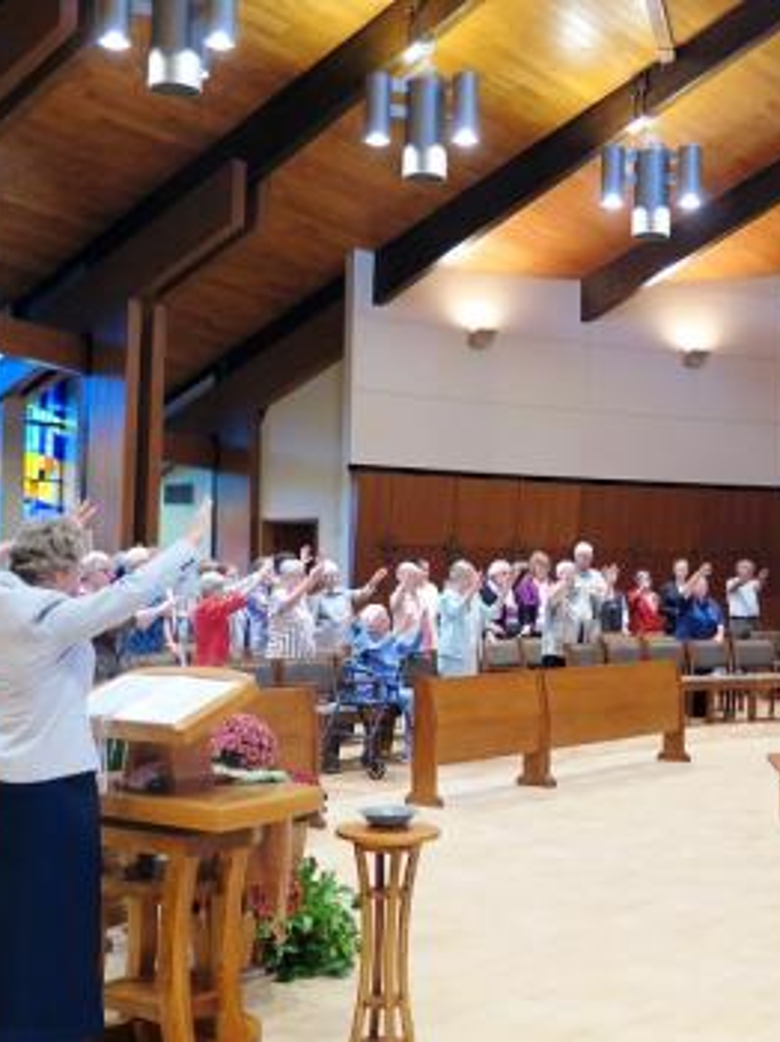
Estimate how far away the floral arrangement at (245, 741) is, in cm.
430.9
